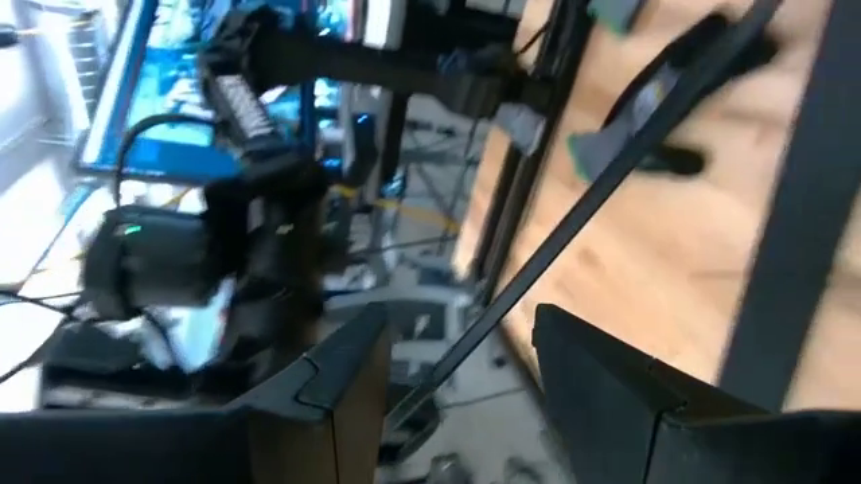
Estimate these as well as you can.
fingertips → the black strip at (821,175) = 34.6 cm.
